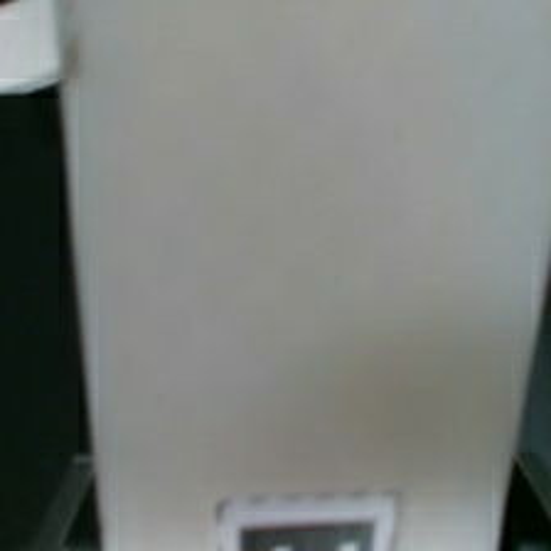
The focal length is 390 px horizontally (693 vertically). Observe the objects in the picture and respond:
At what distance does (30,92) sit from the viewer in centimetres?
21.1

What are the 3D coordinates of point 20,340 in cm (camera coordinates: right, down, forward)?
(-15.4, 2.3, 23.2)

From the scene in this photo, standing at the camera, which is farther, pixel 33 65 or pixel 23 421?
pixel 23 421

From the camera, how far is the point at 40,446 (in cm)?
24.3

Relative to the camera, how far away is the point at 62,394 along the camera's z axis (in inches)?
9.38

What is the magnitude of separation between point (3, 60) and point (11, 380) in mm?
113

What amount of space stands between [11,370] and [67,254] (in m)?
0.056

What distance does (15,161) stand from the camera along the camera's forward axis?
0.216 m

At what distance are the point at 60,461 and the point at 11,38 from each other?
5.68 inches

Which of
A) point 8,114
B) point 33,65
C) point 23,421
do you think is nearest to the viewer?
point 33,65

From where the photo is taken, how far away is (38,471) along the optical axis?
245 millimetres

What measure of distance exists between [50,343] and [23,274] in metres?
0.027

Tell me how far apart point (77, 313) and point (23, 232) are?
39 mm

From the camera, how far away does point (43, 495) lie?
24.8 cm

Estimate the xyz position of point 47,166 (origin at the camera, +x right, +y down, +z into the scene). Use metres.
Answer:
(-0.129, -0.033, 0.218)

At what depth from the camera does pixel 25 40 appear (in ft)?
0.587

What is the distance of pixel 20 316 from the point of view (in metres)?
0.230

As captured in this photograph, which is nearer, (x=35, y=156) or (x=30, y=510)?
(x=35, y=156)

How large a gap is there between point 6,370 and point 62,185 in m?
0.076

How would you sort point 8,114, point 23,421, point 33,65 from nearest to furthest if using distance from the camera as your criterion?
point 33,65 < point 8,114 < point 23,421

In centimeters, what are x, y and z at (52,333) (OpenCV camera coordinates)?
(-13.5, 2.1, 23.2)

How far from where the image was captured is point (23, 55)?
0.590ft
